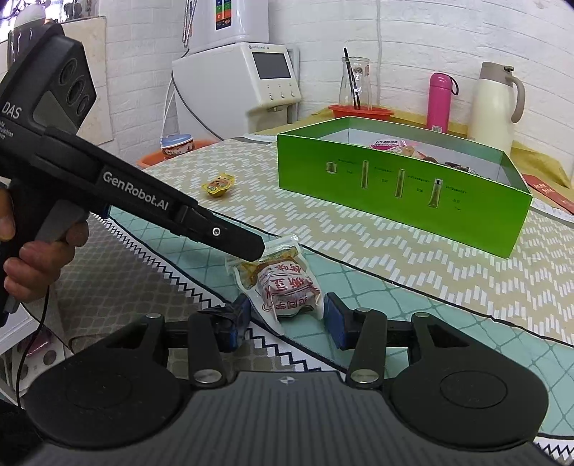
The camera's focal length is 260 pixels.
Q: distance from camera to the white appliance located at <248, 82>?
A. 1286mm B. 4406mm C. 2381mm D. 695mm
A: D. 695mm
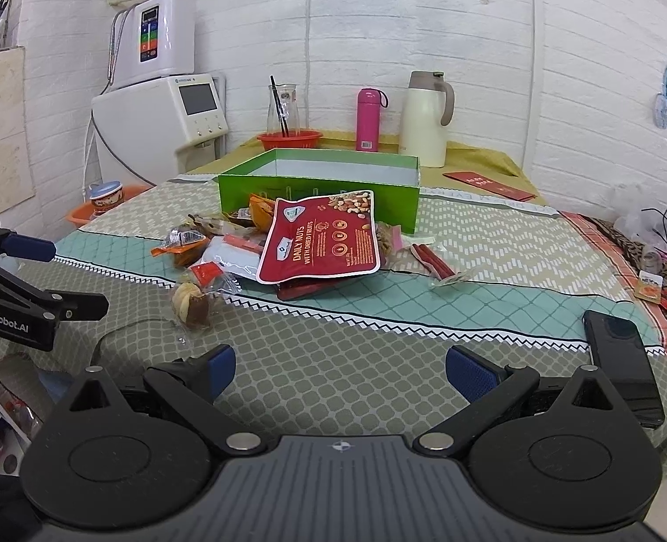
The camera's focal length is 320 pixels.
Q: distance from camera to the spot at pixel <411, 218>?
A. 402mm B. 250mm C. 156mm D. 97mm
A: A. 402mm
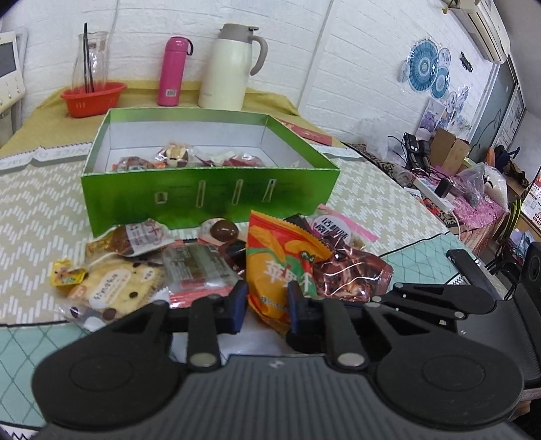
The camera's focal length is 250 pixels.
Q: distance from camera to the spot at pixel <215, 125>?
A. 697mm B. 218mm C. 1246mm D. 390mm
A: D. 390mm
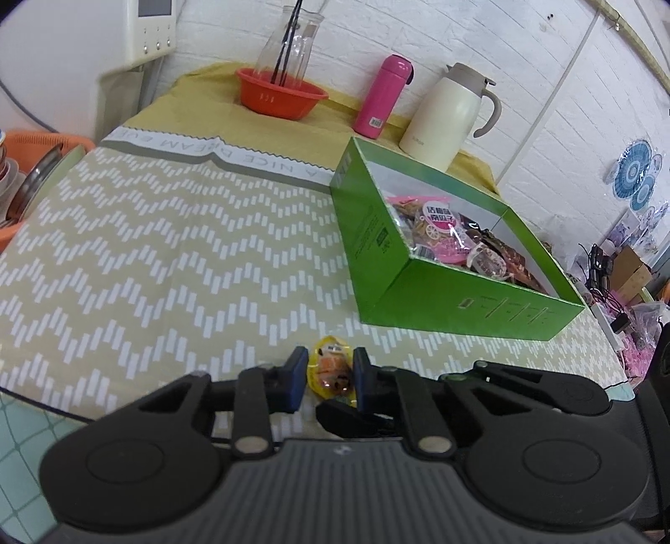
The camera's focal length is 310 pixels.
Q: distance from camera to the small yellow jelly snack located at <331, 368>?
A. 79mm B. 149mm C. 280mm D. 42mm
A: B. 149mm
